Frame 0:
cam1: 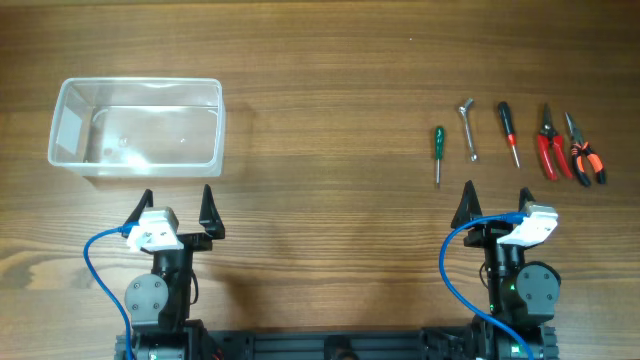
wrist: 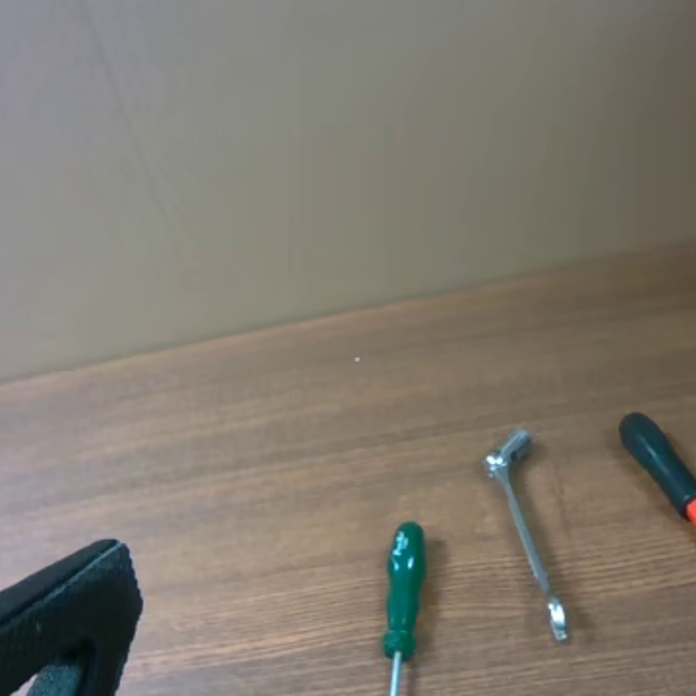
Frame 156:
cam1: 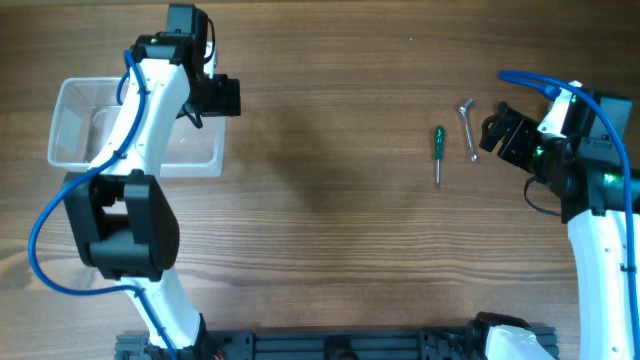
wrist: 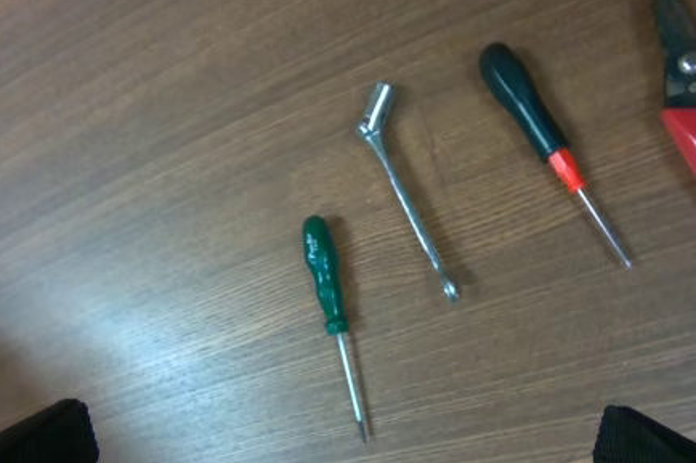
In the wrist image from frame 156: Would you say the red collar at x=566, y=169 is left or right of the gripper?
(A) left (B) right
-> (B) right
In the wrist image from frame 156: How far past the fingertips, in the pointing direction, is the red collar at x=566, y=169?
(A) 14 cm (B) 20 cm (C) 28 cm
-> (B) 20 cm
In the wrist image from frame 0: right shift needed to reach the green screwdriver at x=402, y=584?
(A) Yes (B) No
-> (B) No
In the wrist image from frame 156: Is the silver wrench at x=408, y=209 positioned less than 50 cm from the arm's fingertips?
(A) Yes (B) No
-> (A) Yes
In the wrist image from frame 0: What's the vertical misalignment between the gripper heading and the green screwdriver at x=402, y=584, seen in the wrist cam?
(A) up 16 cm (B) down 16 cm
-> (B) down 16 cm
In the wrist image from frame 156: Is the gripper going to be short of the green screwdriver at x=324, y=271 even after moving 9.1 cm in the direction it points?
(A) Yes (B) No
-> (A) Yes
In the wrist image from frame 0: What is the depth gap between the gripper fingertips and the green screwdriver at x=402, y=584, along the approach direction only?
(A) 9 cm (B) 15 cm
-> (B) 15 cm
